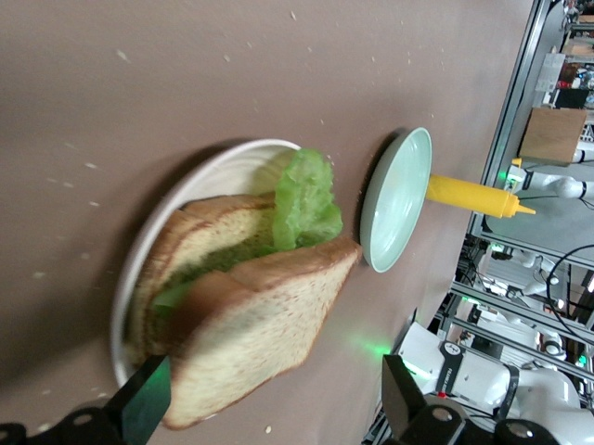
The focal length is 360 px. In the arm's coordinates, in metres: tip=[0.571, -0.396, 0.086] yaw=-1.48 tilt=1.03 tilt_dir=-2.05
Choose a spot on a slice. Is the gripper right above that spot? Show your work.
Slice: at (246, 324)
Going straight down, the gripper lands at: (224, 330)
Offset right in the image ~ 0.012 m
Offset up in the image ~ -0.007 m
Image right, in the arm's axes = (cos(yaw), sin(yaw)) = (cos(-1.48), sin(-1.48)) = (0.091, -0.996)
Image up, in the arm's axes = (-sin(yaw), cos(yaw)) = (0.996, 0.091)
Move = offset right * image right + offset up * image up = 0.012 * (0.091, -0.996) + (-0.007) * (0.996, 0.091) = (-0.006, -0.013) m
New position = tip + move = (0.571, -0.396) + (-0.006, -0.013) = (0.565, -0.409) m
Length of the move = sqrt((-0.006)**2 + (-0.013)**2) = 0.014 m
Lined up (within 0.02 m)? 0.014 < 0.02, so yes
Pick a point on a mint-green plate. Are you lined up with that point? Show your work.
Mint-green plate: at (394, 197)
Going straight down, the gripper lands at: (224, 330)
Offset right in the image ~ 0.369 m
Offset up in the image ~ -0.104 m (as if seen from straight overhead; perspective puts the point's pixel above the landing spot)
Image right, in the arm's axes = (cos(yaw), sin(yaw)) = (cos(-1.48), sin(-1.48)) = (0.091, -0.996)
Image up, in the arm's axes = (-sin(yaw), cos(yaw)) = (0.996, 0.091)
Move = offset right * image right + offset up * image up = 0.369 * (0.091, -0.996) + (-0.104) * (0.996, 0.091) = (-0.070, -0.377) m
New position = tip + move = (0.571, -0.396) + (-0.070, -0.377) = (0.501, -0.773) m
Length of the move = sqrt((-0.070)**2 + (-0.377)**2) = 0.383 m
Lined up (within 0.02 m)? 0.383 >= 0.02, so no
